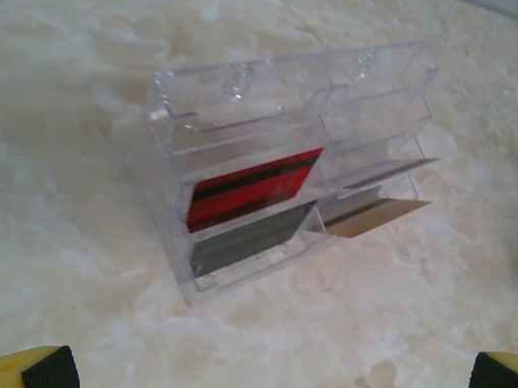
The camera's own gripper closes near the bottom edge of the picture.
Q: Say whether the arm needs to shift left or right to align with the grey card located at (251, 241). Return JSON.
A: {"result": "left"}
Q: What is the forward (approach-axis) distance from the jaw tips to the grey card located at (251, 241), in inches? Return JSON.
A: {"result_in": 6.1}
